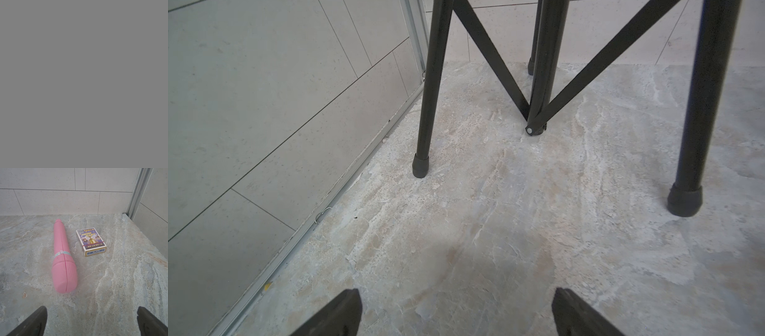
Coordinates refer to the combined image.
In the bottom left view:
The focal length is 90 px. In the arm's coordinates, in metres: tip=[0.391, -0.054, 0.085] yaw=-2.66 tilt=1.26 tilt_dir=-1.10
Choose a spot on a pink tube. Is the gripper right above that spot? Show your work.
Pink tube: at (61, 249)
Where the gripper would land: (90, 327)
Gap right in the picture ≈ -0.064 m
Gap up in the picture ≈ 0.113 m
Picture right, in the arm's axes = (cos(yaw), sin(yaw)) = (cos(-2.66), sin(-2.66)) = (-0.886, -0.463)
Picture up, in the arm's axes = (-sin(yaw), cos(yaw)) = (0.463, -0.886)
Move = gap right × picture right + gap up × picture up = -0.064 × (-0.886, -0.463) + 0.113 × (0.463, -0.886) = (0.109, -0.070) m
Goal = tip + move = (0.391, -0.054) + (0.109, -0.070) = (0.500, -0.124) m
Length of the move = √(0.109² + (-0.070)²) = 0.130 m
Lined up (within 0.02 m)? 0.130 ≥ 0.02, so no
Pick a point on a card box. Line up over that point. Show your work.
Card box: at (90, 241)
Where the gripper would land: (90, 327)
Gap right in the picture ≈ -0.004 m
Gap up in the picture ≈ 0.174 m
Picture right, in the arm's axes = (cos(yaw), sin(yaw)) = (cos(-2.66), sin(-2.66)) = (-0.886, -0.463)
Picture up, in the arm's axes = (-sin(yaw), cos(yaw)) = (0.463, -0.886)
Move = gap right × picture right + gap up × picture up = -0.004 × (-0.886, -0.463) + 0.174 × (0.463, -0.886) = (0.084, -0.152) m
Goal = tip + move = (0.391, -0.054) + (0.084, -0.152) = (0.475, -0.206) m
Length of the move = √(0.084² + (-0.152)²) = 0.174 m
Already lined up (within 0.02 m)? 0.174 ≥ 0.02, so no
